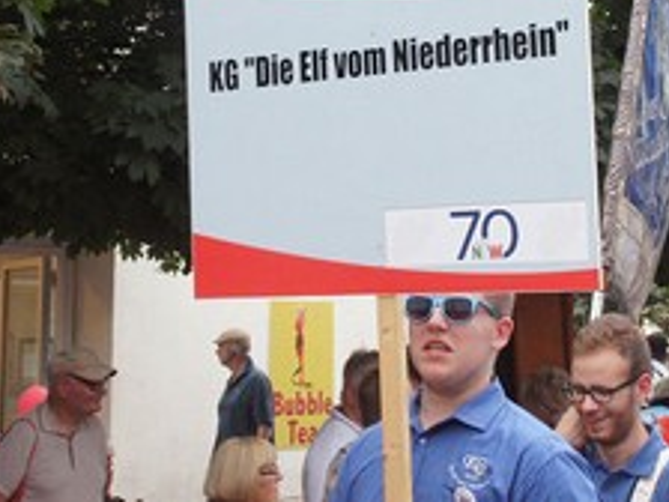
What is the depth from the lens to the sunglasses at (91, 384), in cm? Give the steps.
Edges: (71, 377), (110, 379)
Physical size across the line of sight ≈ 13.9 cm
Apparent size = √((110 - 71)² + (379 - 377)²) = 39 px
Focal length ≈ 1980 px
Distance = focal length × physical size / apparent size = 1980 × 13.9 / 39 = 705.7 cm
